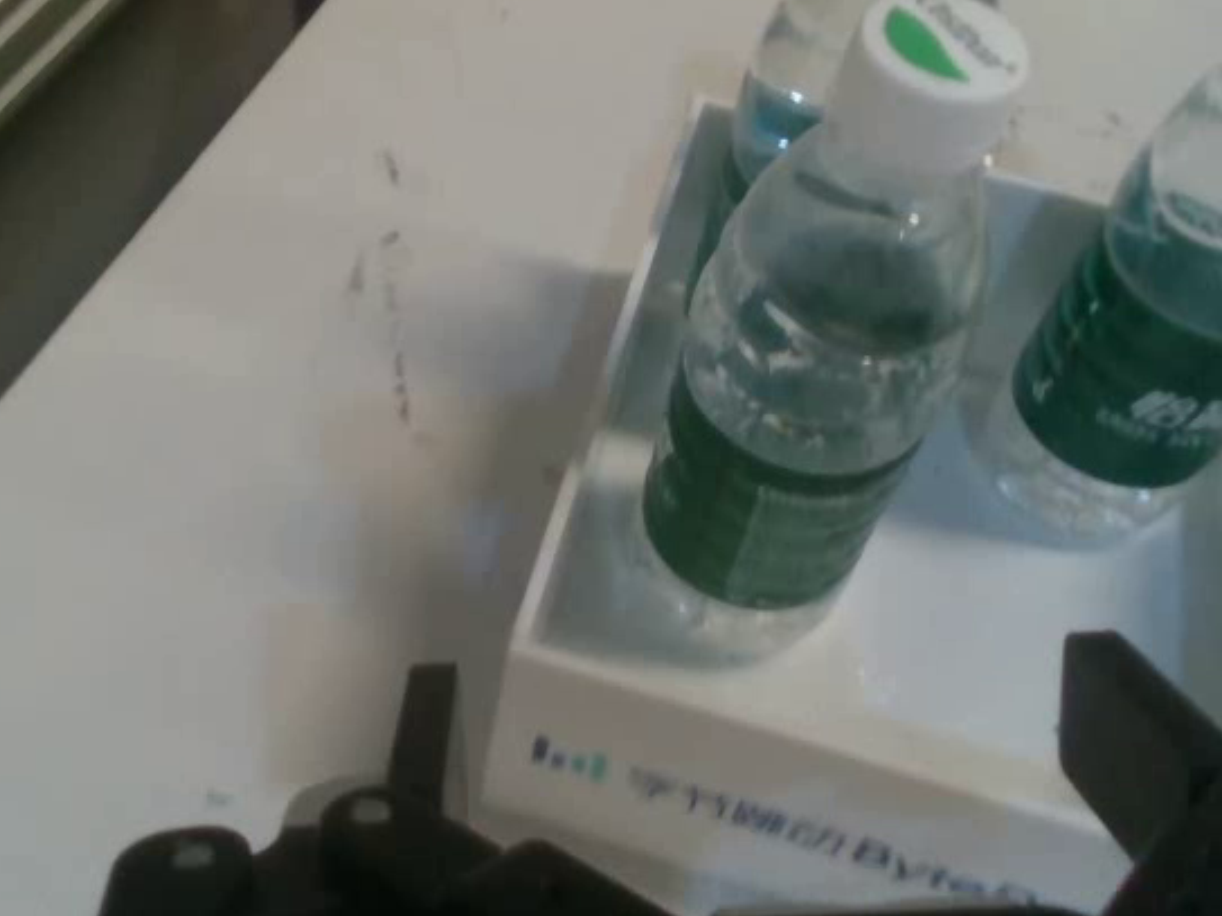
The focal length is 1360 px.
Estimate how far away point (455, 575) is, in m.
0.389
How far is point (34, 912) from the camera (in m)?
0.322
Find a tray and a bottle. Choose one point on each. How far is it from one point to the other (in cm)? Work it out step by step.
Tray: at (872, 764), depth ~ 28.6 cm
Bottle: at (831, 313), depth ~ 27.4 cm
Gap across the image ~ 9.4 cm
Depth gap = 28.6 - 27.4 = 1.2 cm
Total distance = sqrt(gap across the image**2 + depth gap**2) = sqrt(9.4**2 + 1.2**2) = 9.5 cm
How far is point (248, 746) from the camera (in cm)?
35.2
